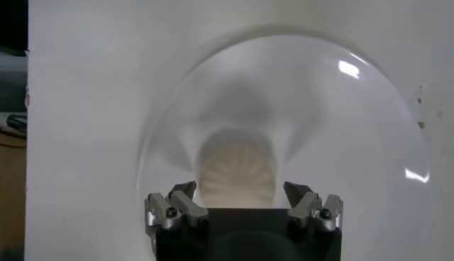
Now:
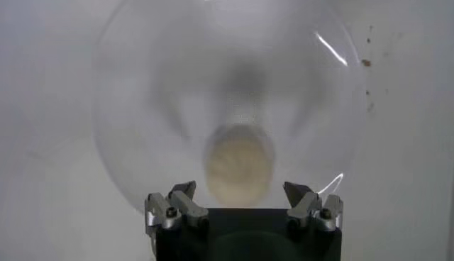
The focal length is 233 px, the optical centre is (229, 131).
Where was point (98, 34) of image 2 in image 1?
[145, 115]
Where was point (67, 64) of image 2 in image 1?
[112, 148]
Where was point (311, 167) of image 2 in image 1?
[375, 241]
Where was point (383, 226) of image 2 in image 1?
out of view
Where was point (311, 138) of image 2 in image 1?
[373, 210]
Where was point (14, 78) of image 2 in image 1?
[58, 167]
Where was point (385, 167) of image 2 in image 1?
out of view
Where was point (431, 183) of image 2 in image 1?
out of view
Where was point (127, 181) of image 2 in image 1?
out of view
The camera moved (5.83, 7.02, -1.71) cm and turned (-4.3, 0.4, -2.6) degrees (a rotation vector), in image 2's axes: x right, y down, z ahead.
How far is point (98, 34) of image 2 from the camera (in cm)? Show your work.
Match in image 1: (145, 115)
Lens distortion: small
Corrected for the turn = (145, 115) rotated by (4.3, -0.4, 2.6) degrees = (144, 93)
Disparity in y = 93 - 34 = 59 px
Pixels from centre = 93 - 131 = -38 px
Depth = (focal length * move down - pixels from centre * move ahead) / disparity = (233 * 7.02 - (-38) * (-1.71)) / 59 = (1635.66 - 64.98) / 59 = 1570.68 / 59 = 26.6 cm
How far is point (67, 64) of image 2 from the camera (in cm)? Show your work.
Match in image 1: (112, 148)
Lens distortion: small
Corrected for the turn = (112, 148) rotated by (4.3, -0.4, 2.6) degrees = (110, 125)
Disparity in y = 125 - 64 = 61 px
Pixels from centre = 125 - 131 = -6 px
Depth = (focal length * move down - pixels from centre * move ahead) / disparity = (233 * 7.02 - (-6) * (-1.71)) / 61 = (1635.66 - 10.26) / 61 = 1625.4 / 61 = 26.6 cm
